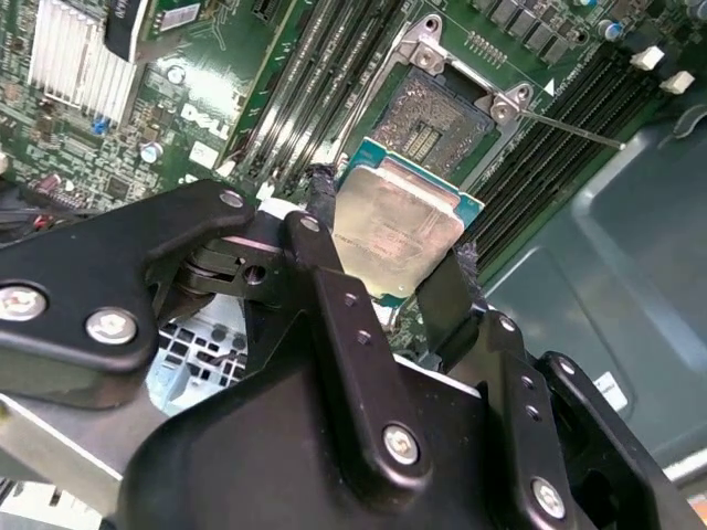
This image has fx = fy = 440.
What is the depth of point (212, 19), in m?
0.199
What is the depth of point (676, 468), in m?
0.135
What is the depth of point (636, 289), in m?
0.185
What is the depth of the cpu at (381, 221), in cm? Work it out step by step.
Real size ≈ 4.2 cm
Edges: (336, 194), (442, 258)
Apparent size = √((442 − 336)² + (258 − 194)²) = 124 px
Distance from the camera = focal length × real size / apparent size = 440 × 4.2 / 124 = 14.9 cm
